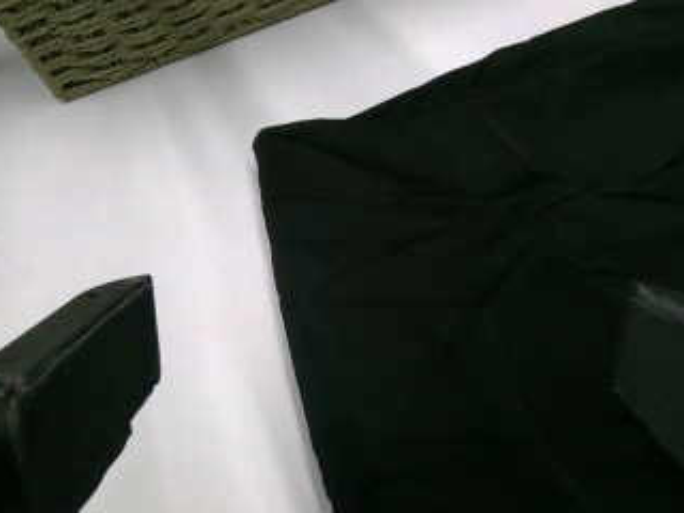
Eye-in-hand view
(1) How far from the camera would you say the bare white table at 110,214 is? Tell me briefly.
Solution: Estimated at 21.7 centimetres.
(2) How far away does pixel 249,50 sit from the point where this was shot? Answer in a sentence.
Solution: Pixel 249,50 sits about 28.6 centimetres away.
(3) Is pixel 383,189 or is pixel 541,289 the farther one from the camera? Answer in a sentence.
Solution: Pixel 383,189 lies farther out.
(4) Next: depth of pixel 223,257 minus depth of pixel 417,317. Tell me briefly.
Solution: Just about 3.8 centimetres.
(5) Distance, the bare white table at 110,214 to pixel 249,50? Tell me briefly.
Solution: roughly 13.8 centimetres
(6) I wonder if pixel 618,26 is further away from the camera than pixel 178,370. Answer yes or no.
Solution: yes
